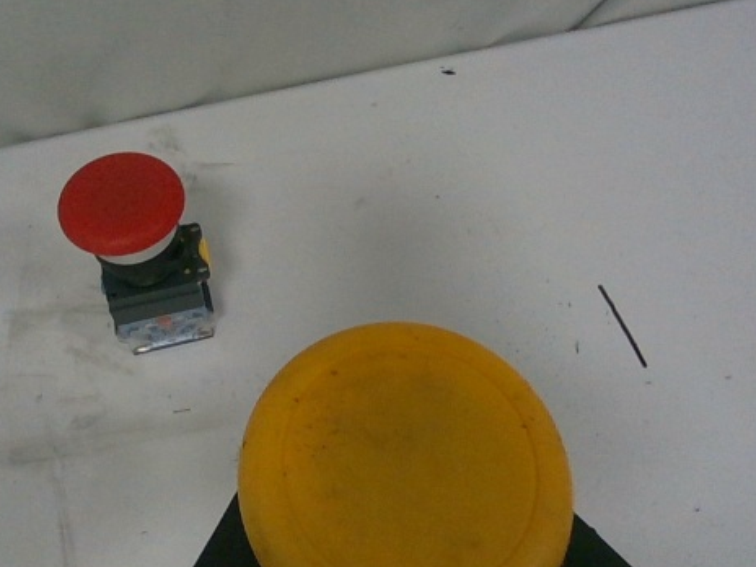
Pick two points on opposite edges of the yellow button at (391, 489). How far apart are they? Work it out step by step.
Physical span ≈ 3.6 cm
Edge pixels: (240, 489), (571, 489)
Span in pixels = 571 − 240 = 331 px
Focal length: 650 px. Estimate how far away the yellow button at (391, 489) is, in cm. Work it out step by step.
Depth = focal length × physical span / span in pixels = 650 × 3.6 / 331 = 7.1 cm
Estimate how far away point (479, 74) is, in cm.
32.6
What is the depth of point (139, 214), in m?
0.195
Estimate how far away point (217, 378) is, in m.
0.247
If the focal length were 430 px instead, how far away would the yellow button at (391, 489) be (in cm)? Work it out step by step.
Depth = focal length × physical span / span in pixels = 430 × 3.6 / 331 = 4.7 cm
